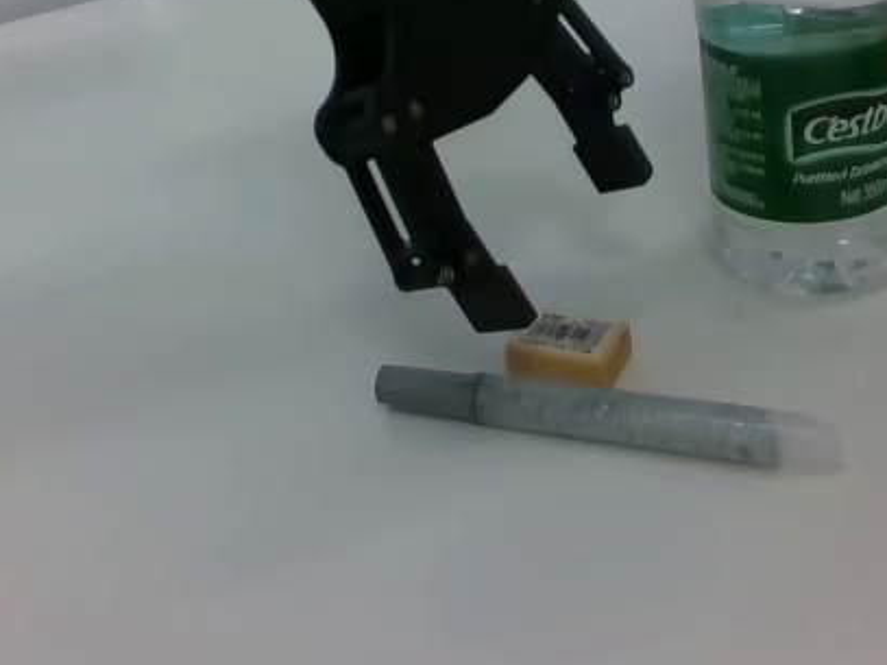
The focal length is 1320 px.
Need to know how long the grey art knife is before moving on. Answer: 5.2 in
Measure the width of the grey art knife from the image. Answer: 0.6 in
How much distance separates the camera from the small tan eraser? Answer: 15.3 in
